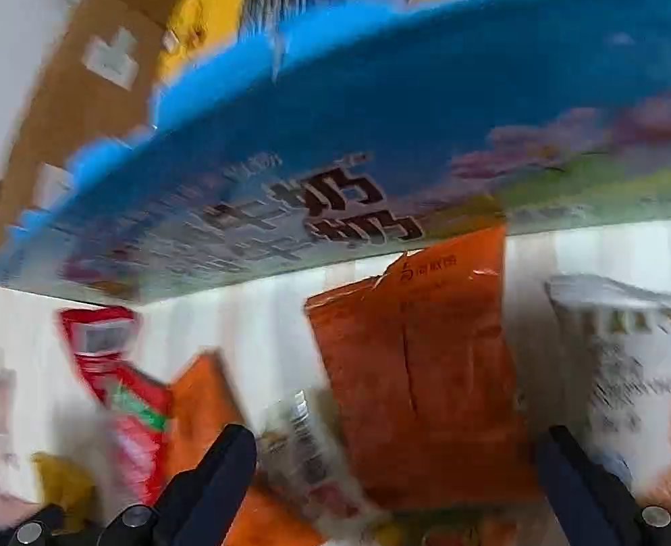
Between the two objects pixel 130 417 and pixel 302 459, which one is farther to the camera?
pixel 130 417

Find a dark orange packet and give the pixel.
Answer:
(425,373)

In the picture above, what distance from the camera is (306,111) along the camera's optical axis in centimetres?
7.7

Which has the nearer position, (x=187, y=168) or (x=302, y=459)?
(x=187, y=168)

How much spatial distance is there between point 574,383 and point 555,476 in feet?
0.142

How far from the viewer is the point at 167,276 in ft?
0.596

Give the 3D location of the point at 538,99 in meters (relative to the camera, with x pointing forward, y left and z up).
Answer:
(0.069, -0.038, 0.035)

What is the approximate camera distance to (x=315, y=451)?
0.500ft

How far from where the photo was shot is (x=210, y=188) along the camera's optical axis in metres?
0.105

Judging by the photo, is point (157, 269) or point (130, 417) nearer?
point (157, 269)

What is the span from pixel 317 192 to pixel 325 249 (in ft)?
0.158

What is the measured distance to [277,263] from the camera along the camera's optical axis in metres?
0.172

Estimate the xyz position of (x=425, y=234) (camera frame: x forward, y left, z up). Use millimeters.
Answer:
(142, -31, 14)

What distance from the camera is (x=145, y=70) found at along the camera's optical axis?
0.280 m

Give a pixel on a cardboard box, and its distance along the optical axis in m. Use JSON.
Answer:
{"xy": [398, 130], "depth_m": 0.083}

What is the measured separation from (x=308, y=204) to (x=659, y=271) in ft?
0.393

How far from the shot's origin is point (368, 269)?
0.167 meters

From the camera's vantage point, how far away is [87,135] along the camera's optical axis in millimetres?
237

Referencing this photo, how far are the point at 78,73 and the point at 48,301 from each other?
18.7 cm

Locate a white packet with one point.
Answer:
[668, 393]
